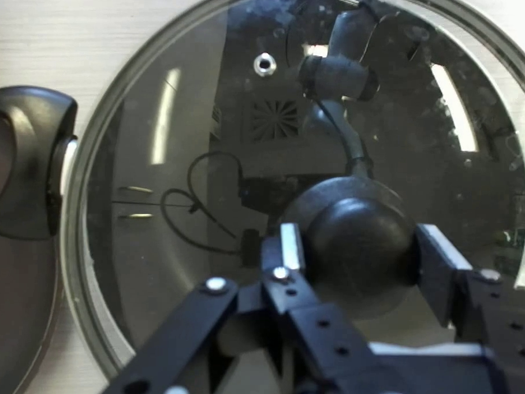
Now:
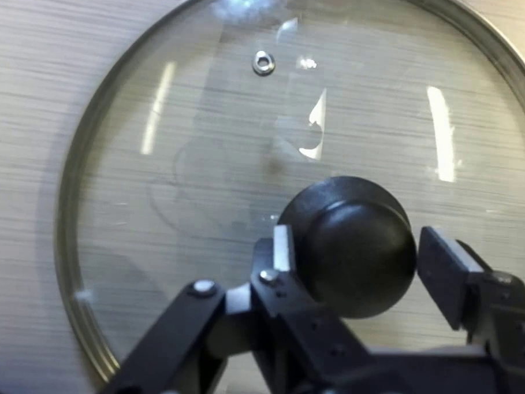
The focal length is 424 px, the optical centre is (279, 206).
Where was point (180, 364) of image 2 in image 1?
on the gripper
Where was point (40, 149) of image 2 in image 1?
out of view
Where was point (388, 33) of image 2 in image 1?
out of view
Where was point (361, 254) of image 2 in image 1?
moved
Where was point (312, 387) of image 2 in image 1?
on the gripper
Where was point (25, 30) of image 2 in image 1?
out of view
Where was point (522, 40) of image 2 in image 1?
out of view
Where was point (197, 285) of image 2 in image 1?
on the gripper
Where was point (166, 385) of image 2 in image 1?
on the gripper
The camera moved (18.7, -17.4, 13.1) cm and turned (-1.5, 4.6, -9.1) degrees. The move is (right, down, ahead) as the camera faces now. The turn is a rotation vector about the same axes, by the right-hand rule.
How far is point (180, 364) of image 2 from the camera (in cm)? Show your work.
Match in image 1: it moves with the camera, so can't triangulate
Depth: about 8.9 cm
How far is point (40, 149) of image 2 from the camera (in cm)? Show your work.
Match in image 1: out of view, so can't triangulate
Depth: about 18.9 cm
